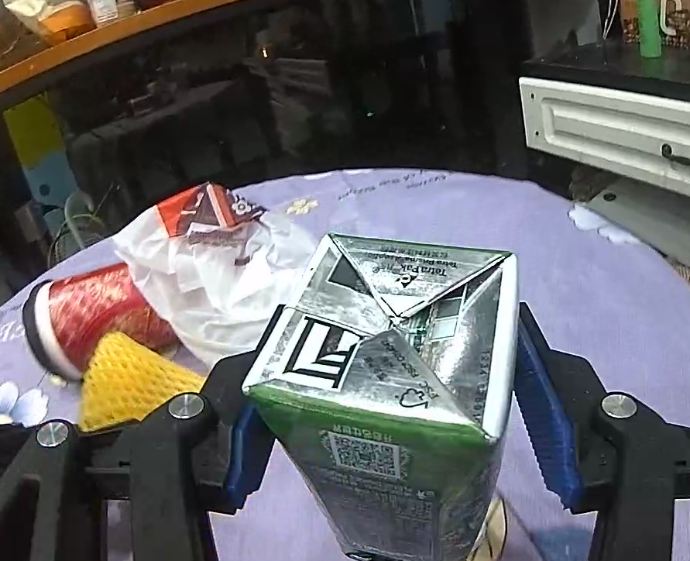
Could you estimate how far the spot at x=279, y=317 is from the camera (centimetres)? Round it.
9
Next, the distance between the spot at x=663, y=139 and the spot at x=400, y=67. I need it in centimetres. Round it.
111
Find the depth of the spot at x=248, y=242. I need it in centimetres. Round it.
31
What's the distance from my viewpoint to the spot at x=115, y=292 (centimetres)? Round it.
33
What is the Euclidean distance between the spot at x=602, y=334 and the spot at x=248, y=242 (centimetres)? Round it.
23
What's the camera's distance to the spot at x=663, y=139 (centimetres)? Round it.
58
